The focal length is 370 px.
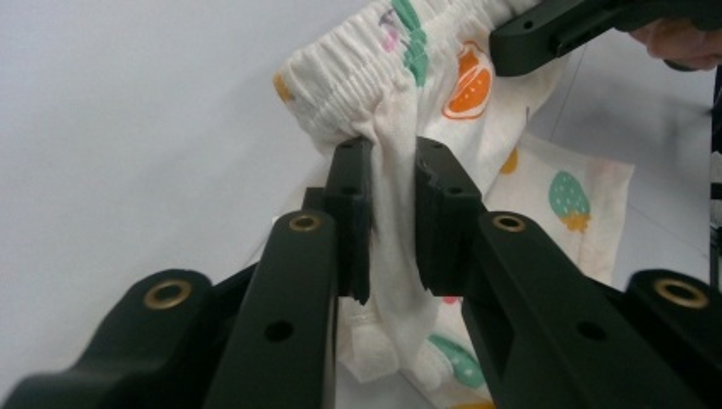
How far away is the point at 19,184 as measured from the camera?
12.8 centimetres

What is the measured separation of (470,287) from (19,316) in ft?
0.437

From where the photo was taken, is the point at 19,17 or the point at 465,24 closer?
the point at 465,24

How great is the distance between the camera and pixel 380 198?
0.322 ft

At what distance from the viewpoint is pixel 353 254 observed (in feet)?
0.272

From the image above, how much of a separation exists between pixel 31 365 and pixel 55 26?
0.456 ft

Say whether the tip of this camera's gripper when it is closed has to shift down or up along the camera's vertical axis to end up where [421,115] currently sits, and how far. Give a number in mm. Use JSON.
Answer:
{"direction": "up", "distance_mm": 22}

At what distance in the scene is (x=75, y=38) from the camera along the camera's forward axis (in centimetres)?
15.9

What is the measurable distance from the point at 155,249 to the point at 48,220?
36mm

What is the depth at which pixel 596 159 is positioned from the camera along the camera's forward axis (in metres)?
0.199

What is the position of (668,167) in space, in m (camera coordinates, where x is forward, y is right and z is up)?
(0.230, 0.193, 0.023)

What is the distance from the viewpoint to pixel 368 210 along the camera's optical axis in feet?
0.290

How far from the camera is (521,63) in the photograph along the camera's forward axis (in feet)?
0.410

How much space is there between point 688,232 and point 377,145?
0.216 m

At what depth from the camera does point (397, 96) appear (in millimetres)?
103

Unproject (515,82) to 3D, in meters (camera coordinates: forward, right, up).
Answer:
(0.149, 0.063, 0.049)

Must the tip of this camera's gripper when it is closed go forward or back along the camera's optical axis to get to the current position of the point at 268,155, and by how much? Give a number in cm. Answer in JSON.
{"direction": "forward", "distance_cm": 5.2}

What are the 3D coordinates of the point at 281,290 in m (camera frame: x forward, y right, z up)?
(0.058, -0.012, -0.014)

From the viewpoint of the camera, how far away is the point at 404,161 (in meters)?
0.099

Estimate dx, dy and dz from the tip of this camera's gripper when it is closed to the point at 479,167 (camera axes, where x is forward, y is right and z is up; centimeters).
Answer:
(3.2, 4.0, 0.9)

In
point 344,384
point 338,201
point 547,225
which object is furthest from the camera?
point 547,225

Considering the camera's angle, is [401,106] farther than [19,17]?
No

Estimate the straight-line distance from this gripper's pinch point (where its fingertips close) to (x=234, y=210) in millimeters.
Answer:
66

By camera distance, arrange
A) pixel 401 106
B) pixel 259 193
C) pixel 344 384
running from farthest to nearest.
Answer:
pixel 259 193 > pixel 344 384 > pixel 401 106

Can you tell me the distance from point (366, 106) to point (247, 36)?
0.119 m

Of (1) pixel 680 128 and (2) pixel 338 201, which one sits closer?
(2) pixel 338 201

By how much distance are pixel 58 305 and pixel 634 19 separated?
0.685 feet
